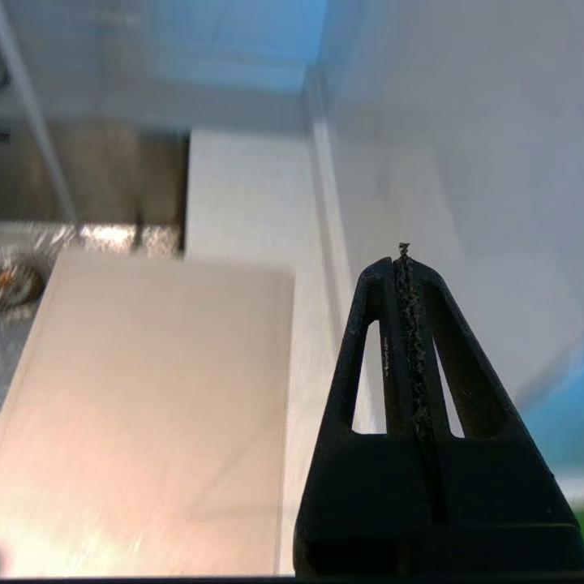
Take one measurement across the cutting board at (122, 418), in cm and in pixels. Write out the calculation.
True span ≈ 25.3 cm
Edge pixels: (2, 411), (284, 428)
Apparent span = sqrt((284 - 2)^2 + (428 - 411)^2) = 283 px
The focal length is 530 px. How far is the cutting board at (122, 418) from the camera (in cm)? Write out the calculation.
Distance = focal length * true span / apparent span = 530 * 25.3 / 283 = 47.4 cm
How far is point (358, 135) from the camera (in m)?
0.545
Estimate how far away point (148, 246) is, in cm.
83.0
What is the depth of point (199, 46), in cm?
71.8
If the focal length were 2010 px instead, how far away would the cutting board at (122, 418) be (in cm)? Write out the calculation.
Distance = focal length * true span / apparent span = 2010 * 25.3 / 283 = 179.7 cm
